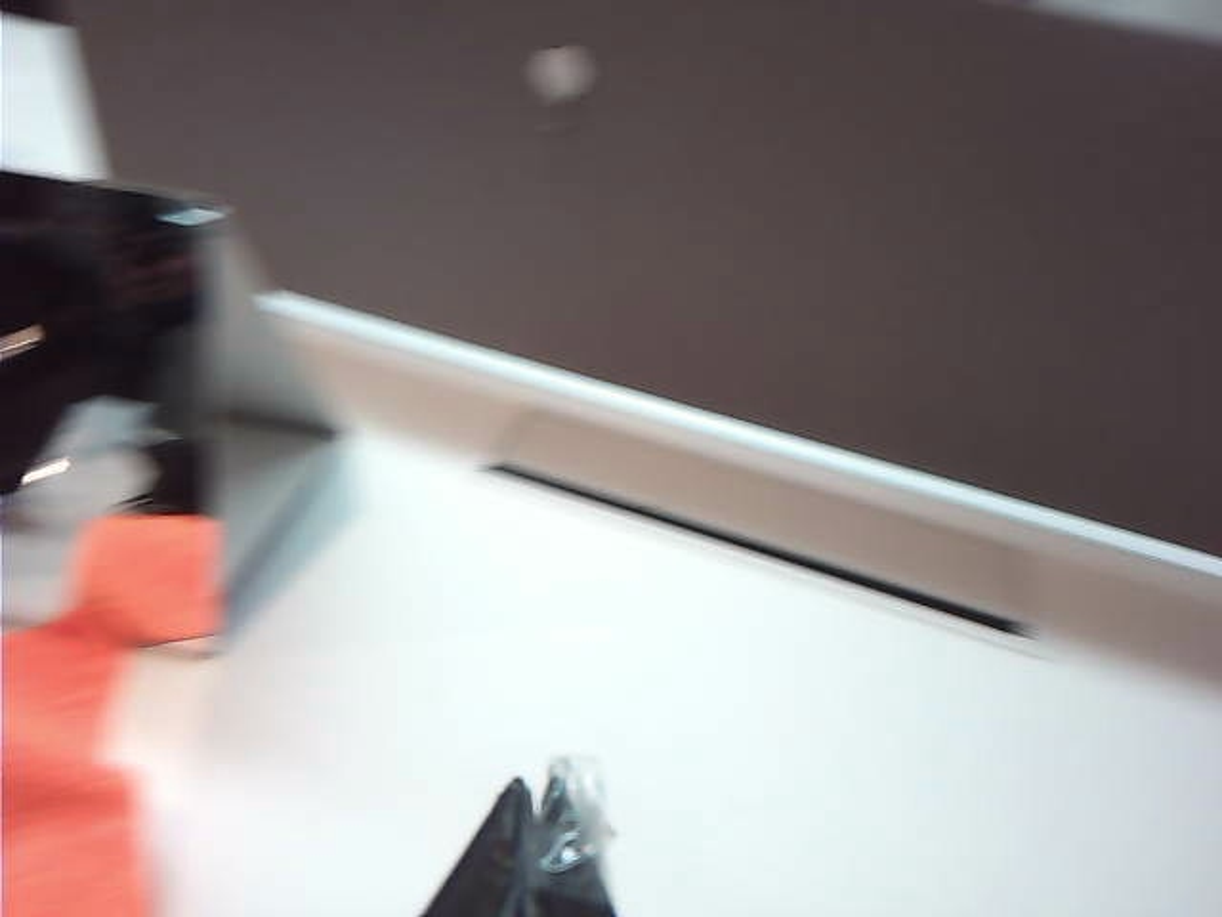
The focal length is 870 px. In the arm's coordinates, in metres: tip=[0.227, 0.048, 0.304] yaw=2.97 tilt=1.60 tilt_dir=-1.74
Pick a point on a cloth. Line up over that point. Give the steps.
Cloth: at (77, 765)
Where the gripper would land: below the image
Gap right in the image ~ -0.181 m
Gap up in the image ~ 0.174 m
Image right, in the arm's axes = (cos(yaw), sin(yaw)) = (cos(2.97), sin(2.97)) = (-0.985, 0.171)
Image up, in the arm's axes = (-sin(yaw), cos(yaw)) = (-0.171, -0.985)
Move = gap right * image right + gap up * image up = -0.181 * (-0.985, 0.171) + 0.174 * (-0.171, -0.985) = (0.149, -0.202) m
Goal = tip + move = (0.227, 0.048) + (0.149, -0.202) = (0.376, -0.154) m
Distance to move = sqrt(0.149**2 + (-0.202)**2) = 0.251 m
Already lined up (within 0.02 m)? 0.251 >= 0.02, so no
